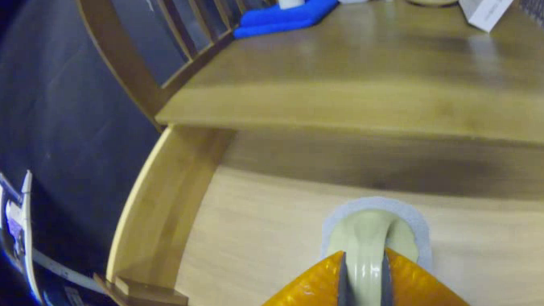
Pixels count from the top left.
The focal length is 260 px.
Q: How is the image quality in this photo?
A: The photo is rather soft and grainy, with dark areas on the left.
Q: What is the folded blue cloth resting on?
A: the wooden surface at the top
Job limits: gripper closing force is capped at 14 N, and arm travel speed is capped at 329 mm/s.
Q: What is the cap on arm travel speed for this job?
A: 329 mm/s
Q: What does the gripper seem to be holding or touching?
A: a pale, rounded object
Q: i need the depth for pixel <263, 110>
Roughly is fine. Tell me briefly.
A: The image puts pixel <263, 110> at a depth of 0.22 metres.
Q: Work out which of the folded blue cloth at <286, 16> and the spot at <409, 74> is closer to the camera. Use a full sentence.
A: Between the folded blue cloth at <286, 16> and the spot at <409, 74>, the lens is nearest to the spot at <409, 74>.
